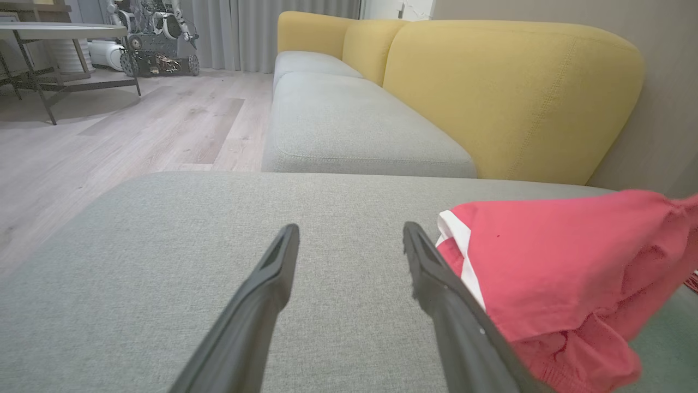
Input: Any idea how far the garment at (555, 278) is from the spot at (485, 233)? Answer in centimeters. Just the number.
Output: 6.7
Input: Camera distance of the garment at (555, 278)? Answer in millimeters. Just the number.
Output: 186
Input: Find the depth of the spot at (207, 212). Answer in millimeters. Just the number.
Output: 328
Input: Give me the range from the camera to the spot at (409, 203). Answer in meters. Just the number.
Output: 0.386
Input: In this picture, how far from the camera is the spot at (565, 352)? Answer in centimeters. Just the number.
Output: 18.9
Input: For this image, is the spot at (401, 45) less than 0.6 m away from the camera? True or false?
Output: false
